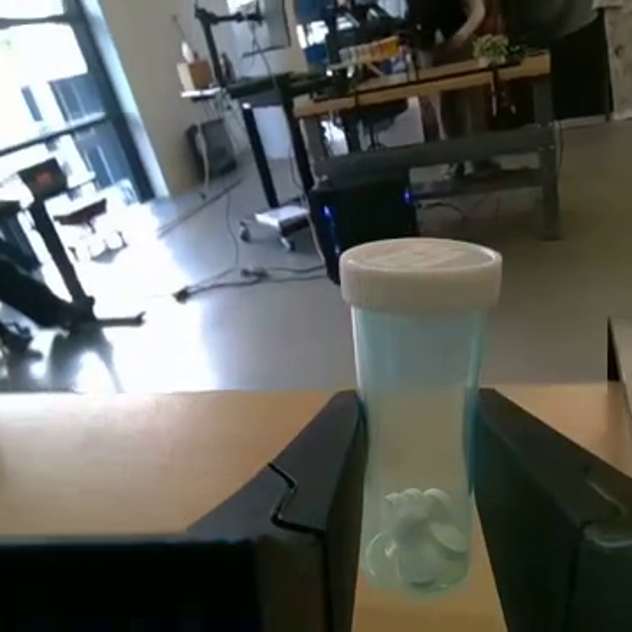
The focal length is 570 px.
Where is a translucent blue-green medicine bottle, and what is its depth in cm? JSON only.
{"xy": [420, 413], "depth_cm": 9.2}
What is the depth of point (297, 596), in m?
0.049
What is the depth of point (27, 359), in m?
2.868
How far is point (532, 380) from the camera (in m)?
1.920
